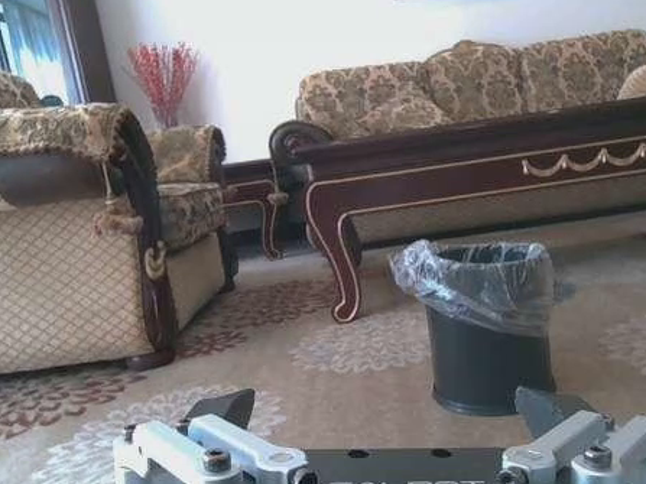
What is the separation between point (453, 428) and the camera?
936 mm

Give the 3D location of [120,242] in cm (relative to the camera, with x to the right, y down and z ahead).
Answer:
(-50.1, 0.2, 145.0)

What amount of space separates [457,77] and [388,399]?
258.4cm

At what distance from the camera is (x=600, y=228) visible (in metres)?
2.442

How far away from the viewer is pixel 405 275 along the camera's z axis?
100.7cm

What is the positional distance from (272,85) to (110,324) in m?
2.486

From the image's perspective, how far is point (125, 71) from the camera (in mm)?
3660

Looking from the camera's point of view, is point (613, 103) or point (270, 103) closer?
point (613, 103)

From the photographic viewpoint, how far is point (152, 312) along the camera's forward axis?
1463 millimetres

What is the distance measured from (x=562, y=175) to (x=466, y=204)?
3.638ft

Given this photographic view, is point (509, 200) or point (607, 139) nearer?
point (607, 139)

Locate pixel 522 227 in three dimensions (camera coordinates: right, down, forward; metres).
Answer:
(0.980, -0.070, 2.748)

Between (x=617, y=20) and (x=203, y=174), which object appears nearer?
(x=203, y=174)

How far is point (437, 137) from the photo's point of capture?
4.966 feet

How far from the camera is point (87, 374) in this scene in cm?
152.8

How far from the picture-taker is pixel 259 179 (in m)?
2.855

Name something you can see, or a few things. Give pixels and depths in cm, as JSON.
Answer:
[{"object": "bin", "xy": [479, 335], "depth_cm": 93.9}]

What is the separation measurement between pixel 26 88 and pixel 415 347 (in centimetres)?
180.4
